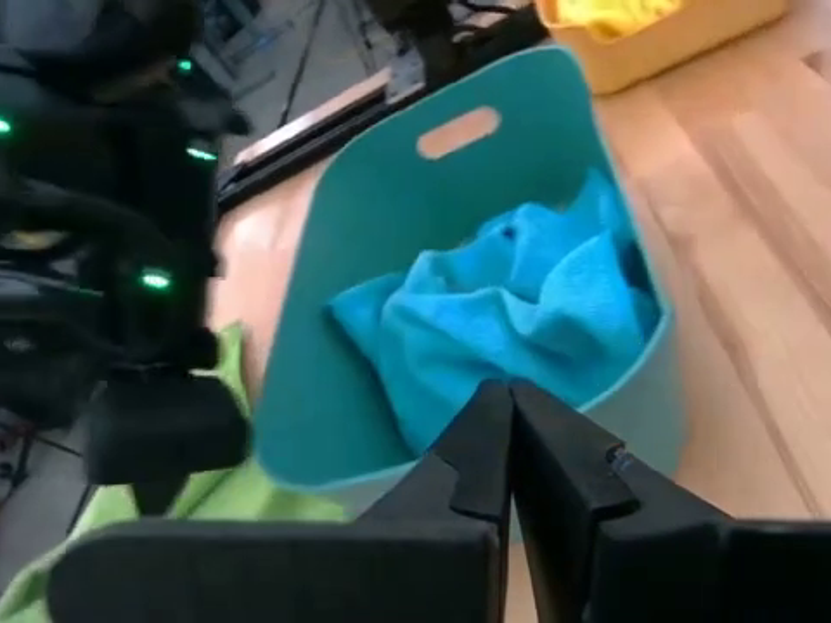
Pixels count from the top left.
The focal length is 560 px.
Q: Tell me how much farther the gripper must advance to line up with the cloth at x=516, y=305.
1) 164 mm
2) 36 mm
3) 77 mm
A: 1
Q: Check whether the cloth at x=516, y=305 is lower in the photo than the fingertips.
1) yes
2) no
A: 2
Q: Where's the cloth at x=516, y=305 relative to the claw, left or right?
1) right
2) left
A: 1
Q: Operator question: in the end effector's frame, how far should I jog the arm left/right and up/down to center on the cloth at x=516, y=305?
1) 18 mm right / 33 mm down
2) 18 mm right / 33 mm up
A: 1
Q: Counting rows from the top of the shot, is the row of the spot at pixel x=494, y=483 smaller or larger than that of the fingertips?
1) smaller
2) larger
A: 2
